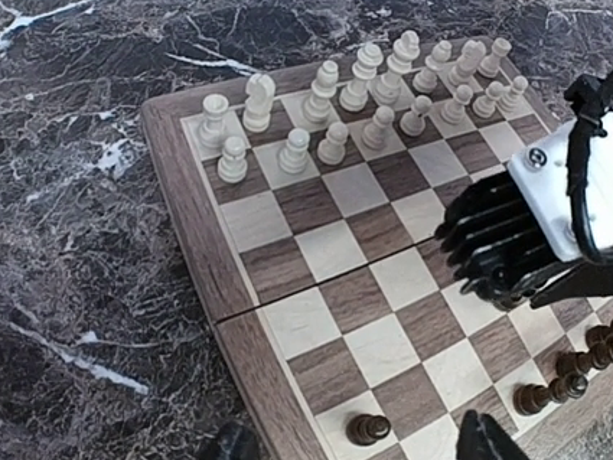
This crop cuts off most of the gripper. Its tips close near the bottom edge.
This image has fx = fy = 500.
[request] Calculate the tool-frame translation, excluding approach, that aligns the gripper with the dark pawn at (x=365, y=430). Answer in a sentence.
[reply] The sideways and vertical offset from the gripper's axis to the dark pawn at (x=365, y=430) is 0.5 centimetres to the right and 8.9 centimetres down.
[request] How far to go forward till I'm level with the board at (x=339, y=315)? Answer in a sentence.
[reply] Looking down the gripper's axis, the fingertips are behind the board at (x=339, y=315) by 13.0 centimetres.
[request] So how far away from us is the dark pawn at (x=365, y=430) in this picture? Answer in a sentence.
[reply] The z-distance from the camera to the dark pawn at (x=365, y=430) is 19.3 centimetres.
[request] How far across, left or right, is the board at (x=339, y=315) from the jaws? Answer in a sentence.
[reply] Taken left-right from the claw, the board at (x=339, y=315) is located 0.7 centimetres to the left.
